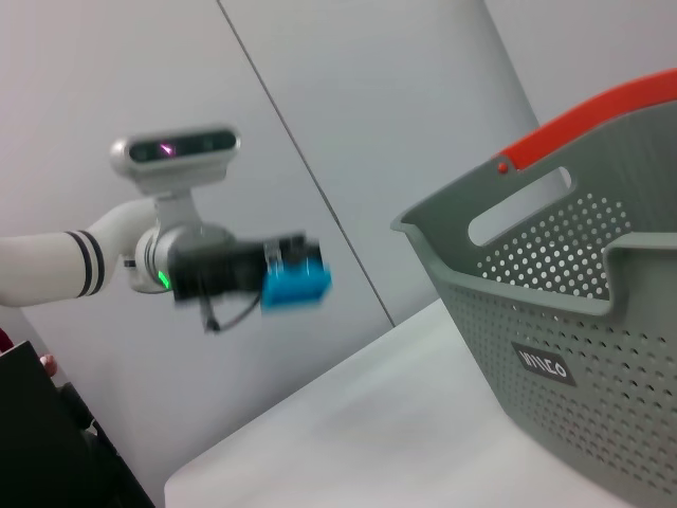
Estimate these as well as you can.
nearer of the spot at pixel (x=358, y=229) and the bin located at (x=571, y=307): the bin located at (x=571, y=307)
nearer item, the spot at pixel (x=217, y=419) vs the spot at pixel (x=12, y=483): the spot at pixel (x=12, y=483)
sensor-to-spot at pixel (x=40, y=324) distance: 30.4 inches
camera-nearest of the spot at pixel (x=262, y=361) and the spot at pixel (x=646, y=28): the spot at pixel (x=646, y=28)
